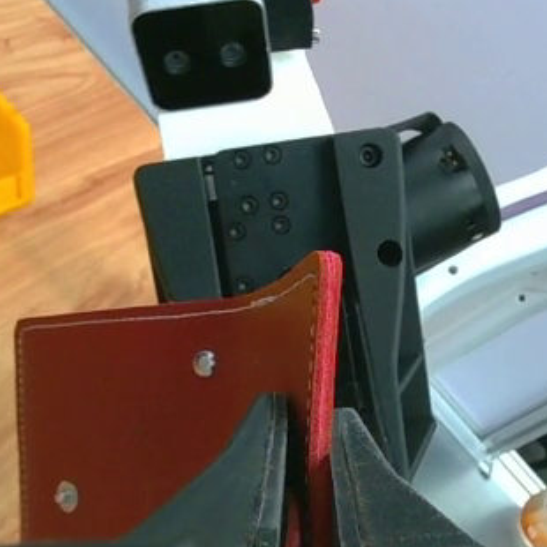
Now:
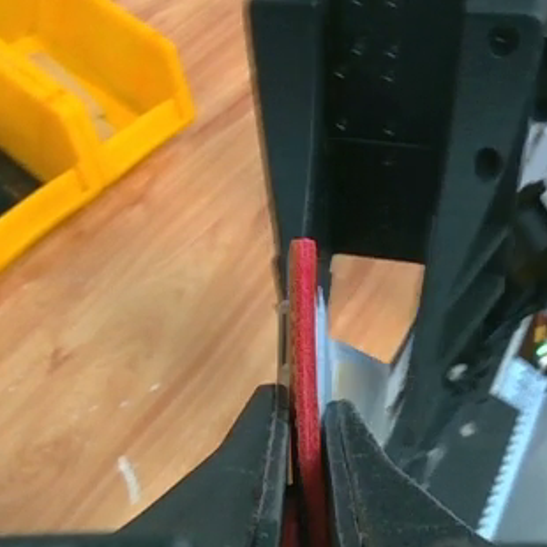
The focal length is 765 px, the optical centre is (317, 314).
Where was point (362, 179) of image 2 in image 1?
hidden
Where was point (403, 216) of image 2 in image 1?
moved
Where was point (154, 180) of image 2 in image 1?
out of view
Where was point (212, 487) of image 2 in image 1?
on the gripper
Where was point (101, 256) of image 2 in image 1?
out of view
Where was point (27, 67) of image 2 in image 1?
out of view
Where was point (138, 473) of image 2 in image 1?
out of view
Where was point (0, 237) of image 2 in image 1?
out of view
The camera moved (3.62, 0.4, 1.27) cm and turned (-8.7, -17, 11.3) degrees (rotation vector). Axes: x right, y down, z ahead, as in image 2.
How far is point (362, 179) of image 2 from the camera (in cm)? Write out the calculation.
In image 1: hidden, so can't triangulate
Depth ≈ 25.3 cm
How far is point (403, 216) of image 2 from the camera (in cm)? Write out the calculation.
In image 1: it moved, so can't triangulate
Depth ≈ 26.2 cm
